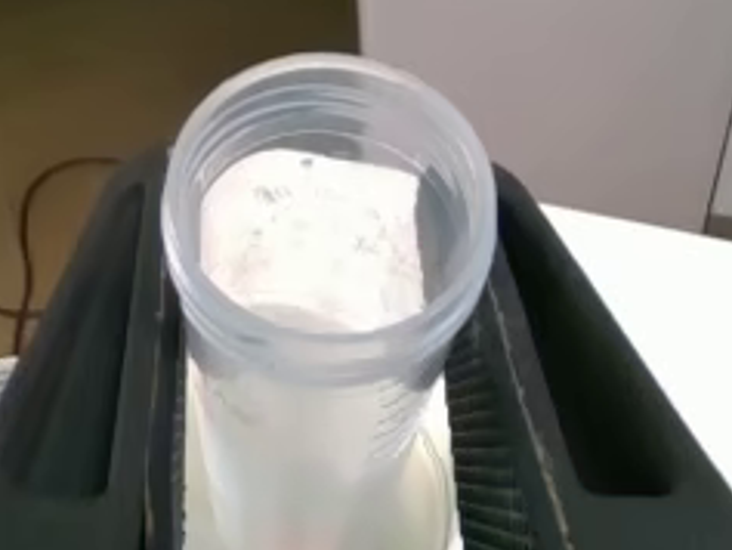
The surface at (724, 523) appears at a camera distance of three inches.
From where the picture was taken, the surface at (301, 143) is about four inches away.
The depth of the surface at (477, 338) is four inches.
